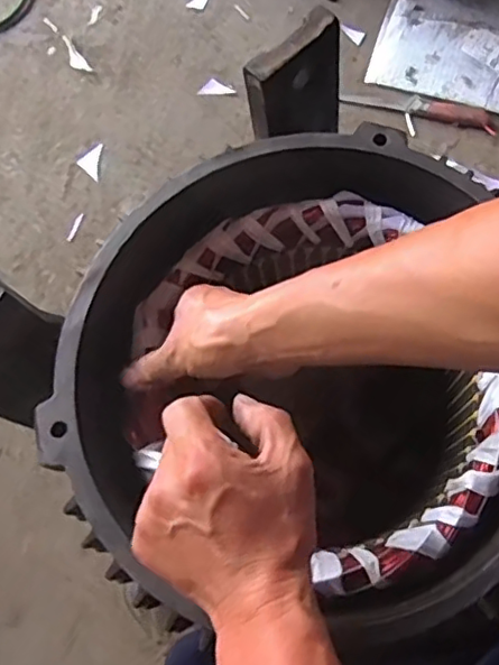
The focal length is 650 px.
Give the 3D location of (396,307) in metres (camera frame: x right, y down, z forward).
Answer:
(0.080, -0.014, 0.344)

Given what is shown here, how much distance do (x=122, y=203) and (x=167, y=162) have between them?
0.093 m

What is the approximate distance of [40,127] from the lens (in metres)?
1.039

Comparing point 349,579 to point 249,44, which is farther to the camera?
point 249,44

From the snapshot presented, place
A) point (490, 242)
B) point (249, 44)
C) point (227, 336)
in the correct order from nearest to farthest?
point (490, 242)
point (227, 336)
point (249, 44)

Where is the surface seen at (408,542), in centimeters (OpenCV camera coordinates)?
(11.1, 14.4, 44.2)

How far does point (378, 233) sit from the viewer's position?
52.1 centimetres

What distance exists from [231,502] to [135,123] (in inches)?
32.46

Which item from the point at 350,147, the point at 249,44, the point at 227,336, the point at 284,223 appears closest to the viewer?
the point at 227,336

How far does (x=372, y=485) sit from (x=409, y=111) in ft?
1.861

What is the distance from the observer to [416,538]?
439mm

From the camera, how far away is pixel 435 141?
967mm

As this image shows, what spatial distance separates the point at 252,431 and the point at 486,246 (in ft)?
0.525

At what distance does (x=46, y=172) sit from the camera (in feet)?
3.332

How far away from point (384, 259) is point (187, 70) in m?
0.802

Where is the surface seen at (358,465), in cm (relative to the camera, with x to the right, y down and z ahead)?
(14.5, 17.3, 84.5)

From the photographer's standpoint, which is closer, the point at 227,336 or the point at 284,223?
the point at 227,336

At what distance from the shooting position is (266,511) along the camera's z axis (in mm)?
334

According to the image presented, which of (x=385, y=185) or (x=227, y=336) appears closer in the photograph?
(x=227, y=336)

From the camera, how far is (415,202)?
0.500 meters

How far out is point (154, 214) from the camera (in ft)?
1.630

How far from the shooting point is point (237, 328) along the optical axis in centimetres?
41.8

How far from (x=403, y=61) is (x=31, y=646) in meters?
0.950
